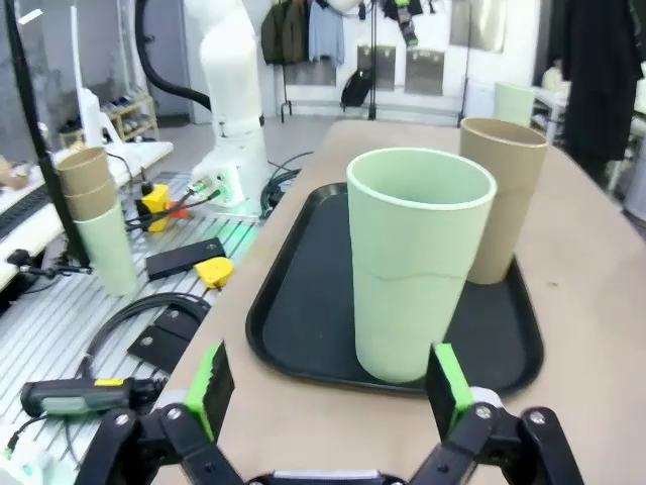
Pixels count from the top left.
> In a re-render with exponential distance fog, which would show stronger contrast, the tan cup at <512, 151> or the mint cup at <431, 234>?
The mint cup.
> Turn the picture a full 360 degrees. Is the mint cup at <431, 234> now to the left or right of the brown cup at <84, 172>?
Right.
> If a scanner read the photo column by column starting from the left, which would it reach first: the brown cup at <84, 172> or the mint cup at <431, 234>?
The brown cup.
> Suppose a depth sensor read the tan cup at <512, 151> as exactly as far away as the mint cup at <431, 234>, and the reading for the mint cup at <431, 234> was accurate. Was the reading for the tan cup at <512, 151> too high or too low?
Too low.
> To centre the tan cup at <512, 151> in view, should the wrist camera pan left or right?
Right.
